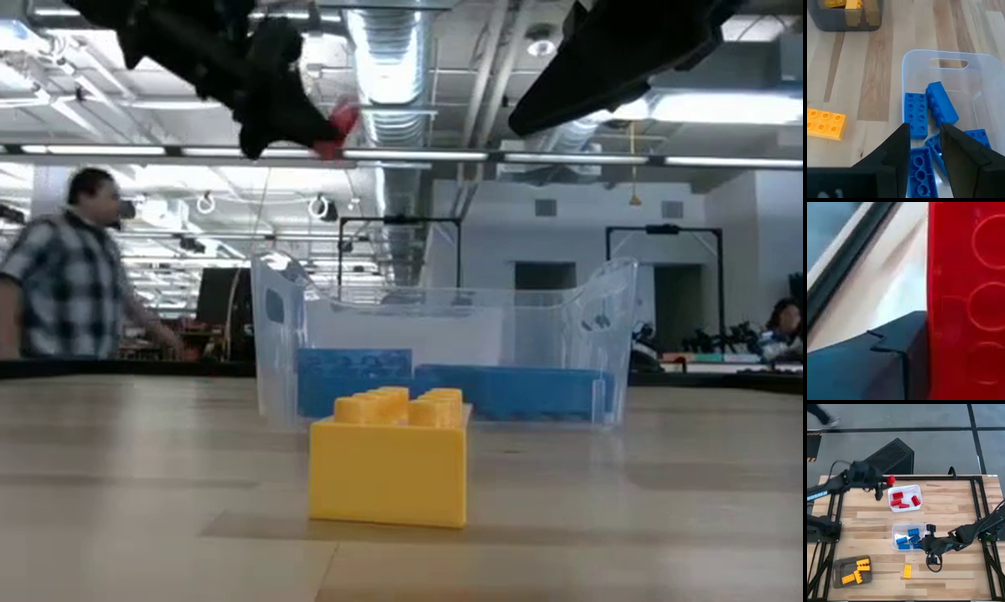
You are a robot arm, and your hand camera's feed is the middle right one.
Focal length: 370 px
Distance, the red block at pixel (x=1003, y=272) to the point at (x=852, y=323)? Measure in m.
approx. 0.339 m
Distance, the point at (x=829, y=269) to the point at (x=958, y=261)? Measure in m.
approx. 0.370 m
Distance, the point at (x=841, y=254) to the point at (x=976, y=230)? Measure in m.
approx. 0.383 m
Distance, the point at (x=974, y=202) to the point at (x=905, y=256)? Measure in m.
approx. 0.383 m
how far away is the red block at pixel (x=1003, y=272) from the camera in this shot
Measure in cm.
approx. 7.9 cm
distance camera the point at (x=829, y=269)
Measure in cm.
approx. 43.5 cm
